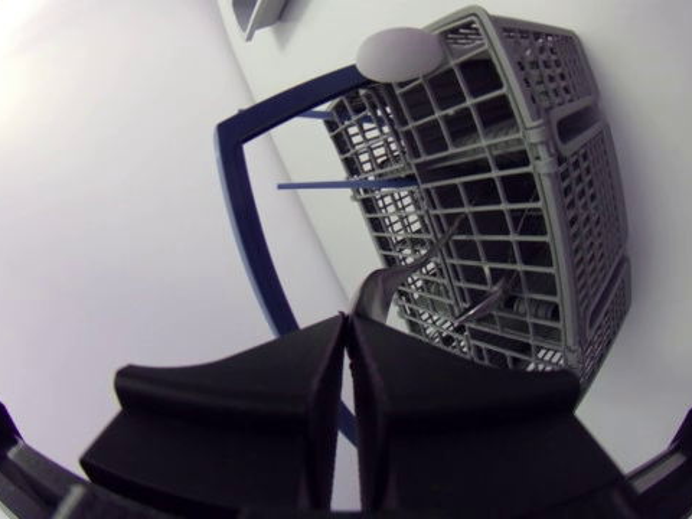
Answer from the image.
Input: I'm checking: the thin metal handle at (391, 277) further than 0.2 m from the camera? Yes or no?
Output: no
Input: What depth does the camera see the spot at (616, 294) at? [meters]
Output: 0.158 m
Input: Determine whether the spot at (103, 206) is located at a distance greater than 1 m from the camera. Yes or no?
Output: no
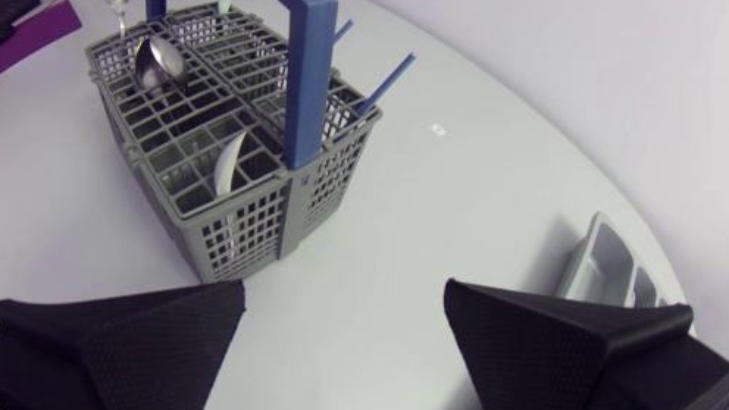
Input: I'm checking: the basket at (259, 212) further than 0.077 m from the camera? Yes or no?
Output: yes
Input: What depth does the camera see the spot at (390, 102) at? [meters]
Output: 0.433 m
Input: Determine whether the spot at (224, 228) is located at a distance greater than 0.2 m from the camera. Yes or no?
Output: no
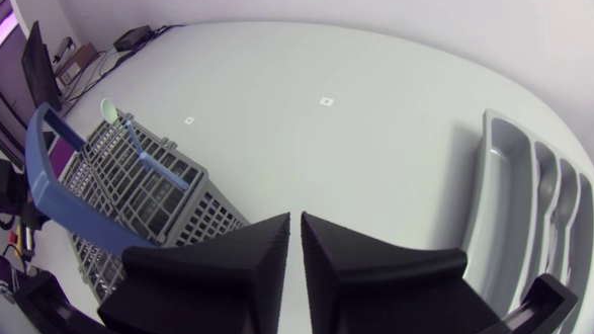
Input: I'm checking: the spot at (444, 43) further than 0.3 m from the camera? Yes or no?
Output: yes
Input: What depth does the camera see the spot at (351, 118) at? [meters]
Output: 0.314 m
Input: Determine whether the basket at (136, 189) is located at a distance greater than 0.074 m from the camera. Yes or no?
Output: yes
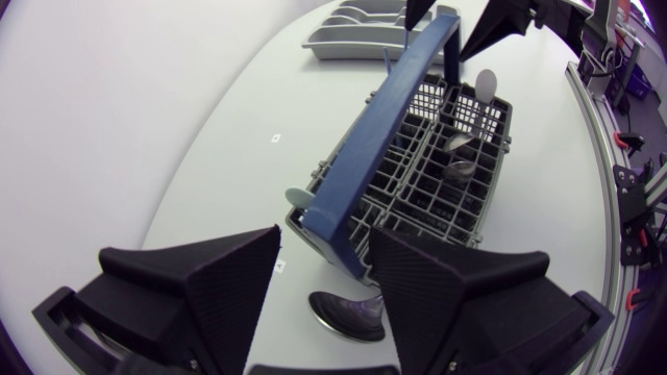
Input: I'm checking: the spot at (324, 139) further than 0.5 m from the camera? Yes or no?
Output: no
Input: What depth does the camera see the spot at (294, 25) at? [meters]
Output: 0.714 m
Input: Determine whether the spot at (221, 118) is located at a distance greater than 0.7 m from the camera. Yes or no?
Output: no
